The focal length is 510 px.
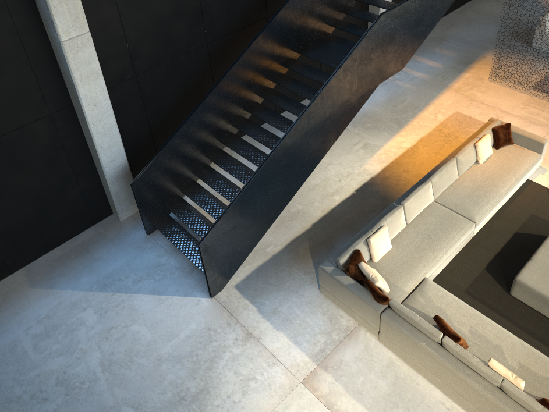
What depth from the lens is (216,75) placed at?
899cm

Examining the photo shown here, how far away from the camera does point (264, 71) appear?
8503 mm

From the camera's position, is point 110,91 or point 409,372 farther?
point 110,91

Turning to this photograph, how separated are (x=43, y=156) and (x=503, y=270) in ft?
22.5

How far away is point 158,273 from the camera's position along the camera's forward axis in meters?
7.98

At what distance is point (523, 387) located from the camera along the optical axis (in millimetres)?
5670

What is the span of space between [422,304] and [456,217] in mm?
1671

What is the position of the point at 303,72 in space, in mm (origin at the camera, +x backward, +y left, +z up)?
(-8546, -490, 2283)

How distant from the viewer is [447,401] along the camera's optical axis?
249 inches

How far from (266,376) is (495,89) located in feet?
25.7

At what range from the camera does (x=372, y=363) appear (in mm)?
6716

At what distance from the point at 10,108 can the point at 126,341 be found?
3493 mm

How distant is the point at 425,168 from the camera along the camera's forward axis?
9.18 meters

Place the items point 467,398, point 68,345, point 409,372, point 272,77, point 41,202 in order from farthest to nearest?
point 272,77
point 41,202
point 68,345
point 409,372
point 467,398

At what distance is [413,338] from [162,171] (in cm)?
436

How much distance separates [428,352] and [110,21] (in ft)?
19.8

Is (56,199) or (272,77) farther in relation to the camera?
(272,77)

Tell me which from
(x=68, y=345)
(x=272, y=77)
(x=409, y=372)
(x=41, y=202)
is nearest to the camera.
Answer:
(x=409, y=372)

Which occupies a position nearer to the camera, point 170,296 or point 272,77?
point 170,296

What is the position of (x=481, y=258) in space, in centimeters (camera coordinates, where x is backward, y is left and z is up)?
(-770, -305, -75)

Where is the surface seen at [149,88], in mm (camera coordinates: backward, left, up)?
(-8146, 2040, 1897)

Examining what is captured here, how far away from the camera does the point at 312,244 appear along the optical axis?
8145 millimetres

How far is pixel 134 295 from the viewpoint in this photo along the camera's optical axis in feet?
25.4
